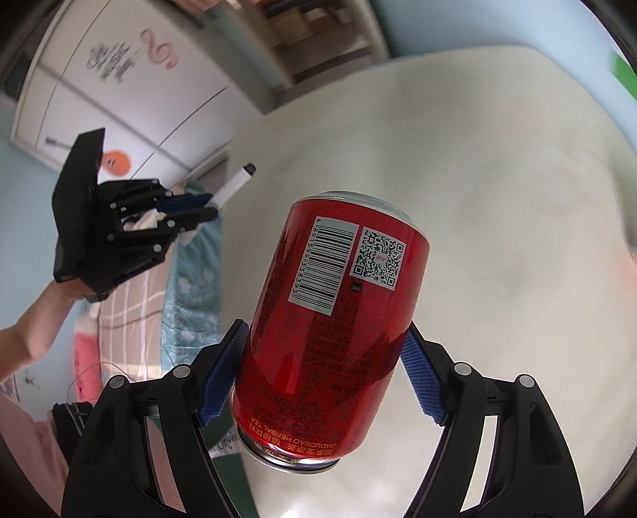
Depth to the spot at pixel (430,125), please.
About 24.0 centimetres.
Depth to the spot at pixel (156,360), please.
About 77.7 centimetres.
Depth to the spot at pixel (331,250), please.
About 8.5 centimetres.
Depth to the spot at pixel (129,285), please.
About 106.9 centimetres.
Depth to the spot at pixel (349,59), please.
About 160.5 centimetres.
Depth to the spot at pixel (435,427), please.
About 15.3 centimetres.
